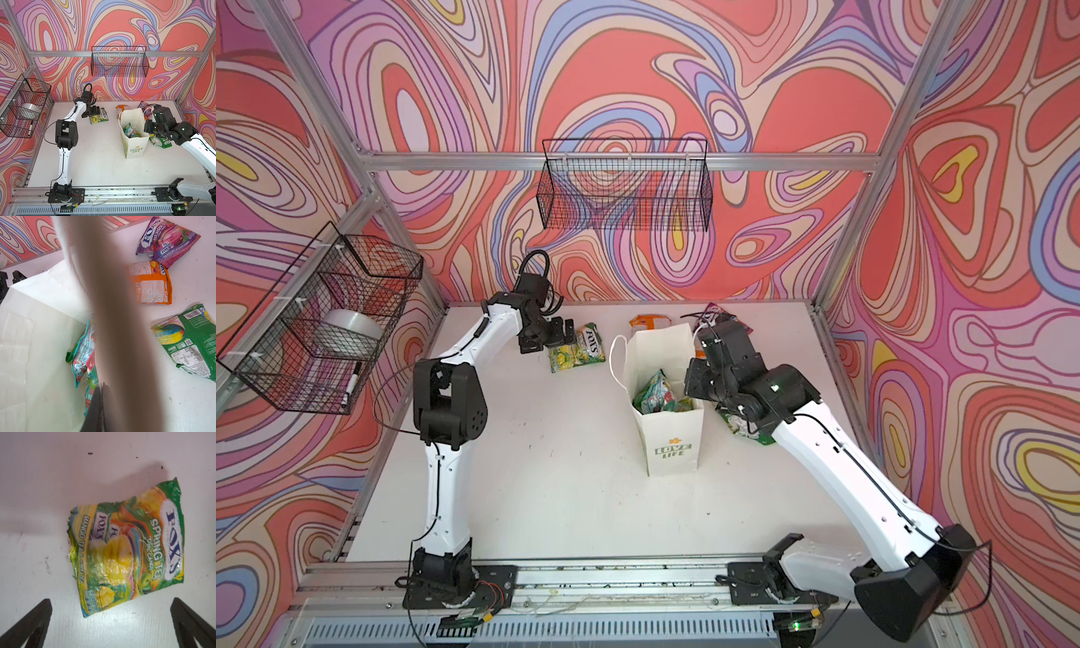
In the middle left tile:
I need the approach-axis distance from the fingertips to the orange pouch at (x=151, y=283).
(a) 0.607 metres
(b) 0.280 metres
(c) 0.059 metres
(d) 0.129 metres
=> b
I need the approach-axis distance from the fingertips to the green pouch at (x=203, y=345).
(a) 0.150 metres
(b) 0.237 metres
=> a
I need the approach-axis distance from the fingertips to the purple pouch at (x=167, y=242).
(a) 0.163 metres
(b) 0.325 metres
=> b
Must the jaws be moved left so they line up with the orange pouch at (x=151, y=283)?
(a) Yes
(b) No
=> b
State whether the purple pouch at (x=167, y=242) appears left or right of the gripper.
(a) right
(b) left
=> a
